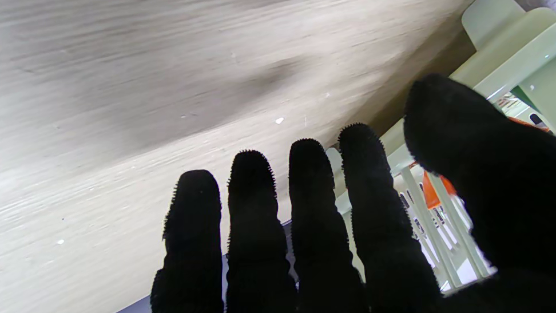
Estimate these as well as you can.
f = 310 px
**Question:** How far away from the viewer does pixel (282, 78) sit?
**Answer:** Roughly 6.7in.

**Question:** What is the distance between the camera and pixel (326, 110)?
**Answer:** Roughly 9.3in.

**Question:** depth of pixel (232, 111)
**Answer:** Roughly 7.0in.

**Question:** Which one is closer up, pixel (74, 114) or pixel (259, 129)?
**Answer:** Pixel (74, 114).

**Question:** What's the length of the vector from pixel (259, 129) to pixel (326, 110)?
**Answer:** Roughly 2.3in.

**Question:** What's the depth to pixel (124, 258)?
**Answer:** Roughly 11.7in.

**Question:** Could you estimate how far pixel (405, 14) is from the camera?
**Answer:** Roughly 6.9in.

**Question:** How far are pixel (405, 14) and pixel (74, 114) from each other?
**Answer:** Roughly 6.7in.

